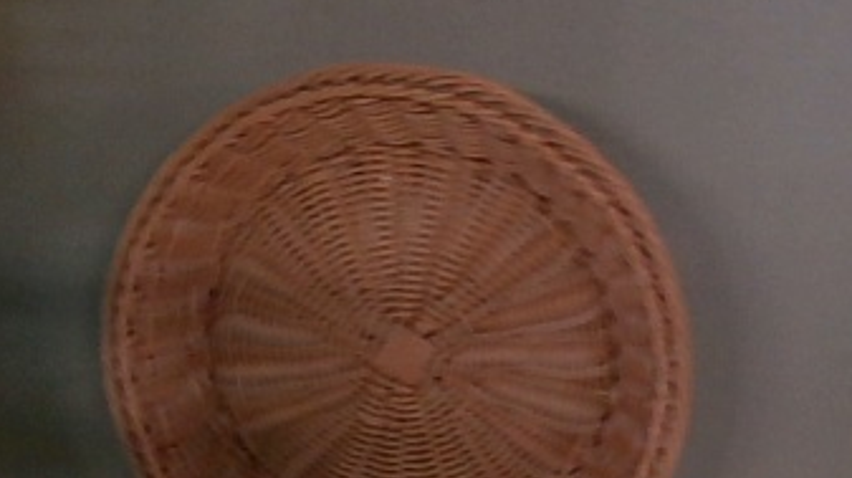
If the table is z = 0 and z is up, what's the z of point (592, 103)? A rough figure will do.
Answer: 0mm
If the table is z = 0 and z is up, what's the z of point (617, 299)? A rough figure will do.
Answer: 25mm
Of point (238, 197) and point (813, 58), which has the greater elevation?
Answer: point (238, 197)
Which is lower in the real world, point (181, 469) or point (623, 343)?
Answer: point (623, 343)
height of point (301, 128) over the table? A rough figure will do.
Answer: 38mm
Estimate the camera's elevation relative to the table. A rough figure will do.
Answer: 515mm
